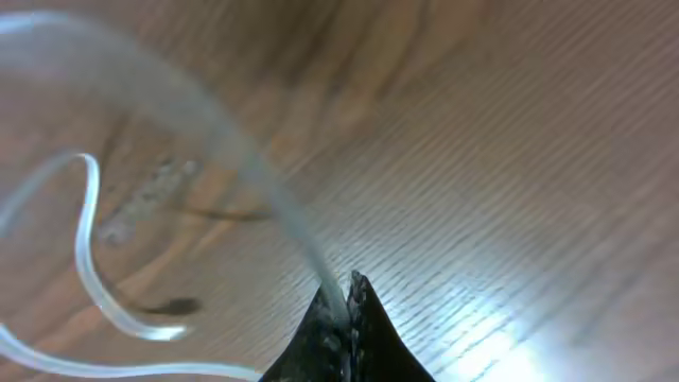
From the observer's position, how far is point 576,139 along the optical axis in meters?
0.179

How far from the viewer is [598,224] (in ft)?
0.607

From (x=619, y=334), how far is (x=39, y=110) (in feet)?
1.199

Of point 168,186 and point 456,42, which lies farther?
point 168,186

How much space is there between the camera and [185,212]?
0.209 m

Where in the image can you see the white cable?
[224, 150]

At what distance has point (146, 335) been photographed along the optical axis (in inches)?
8.94

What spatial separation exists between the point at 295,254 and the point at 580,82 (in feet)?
0.587

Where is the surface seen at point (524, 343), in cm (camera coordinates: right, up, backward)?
(11.1, -9.1, -20.1)

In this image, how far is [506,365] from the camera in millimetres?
204

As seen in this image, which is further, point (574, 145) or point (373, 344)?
point (574, 145)

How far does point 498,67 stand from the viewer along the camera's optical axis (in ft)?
0.580

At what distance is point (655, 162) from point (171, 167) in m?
0.265

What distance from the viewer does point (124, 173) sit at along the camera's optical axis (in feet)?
0.684

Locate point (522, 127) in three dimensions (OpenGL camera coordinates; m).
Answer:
(0.098, 0.032, -0.180)

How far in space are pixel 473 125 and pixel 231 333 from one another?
0.192 meters

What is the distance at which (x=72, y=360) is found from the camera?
9.33 inches

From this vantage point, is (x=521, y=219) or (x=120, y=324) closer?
(x=521, y=219)
